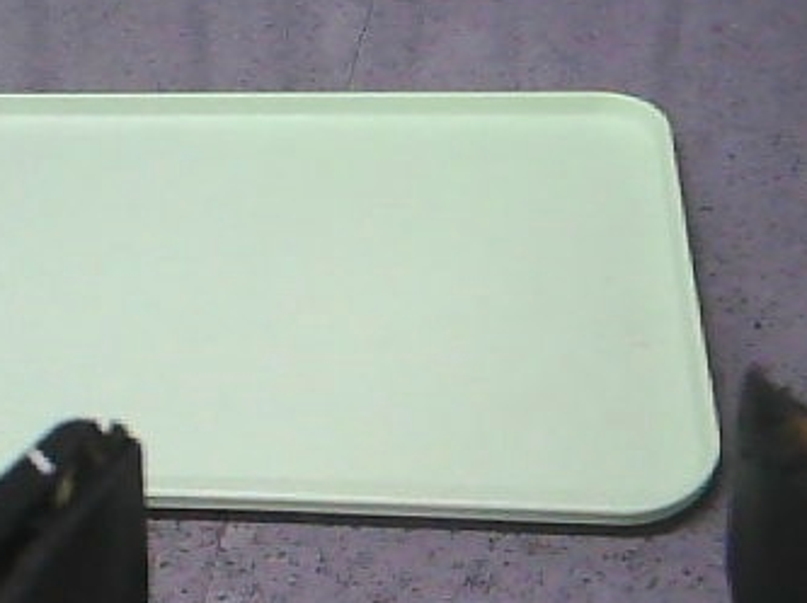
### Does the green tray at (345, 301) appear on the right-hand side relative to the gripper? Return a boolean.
False

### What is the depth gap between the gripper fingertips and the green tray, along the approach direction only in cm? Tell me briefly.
Roughly 33.4 cm.

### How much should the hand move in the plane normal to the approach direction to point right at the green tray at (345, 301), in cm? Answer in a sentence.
It's 2.9 cm left and 14.7 cm down in the gripper's frame.

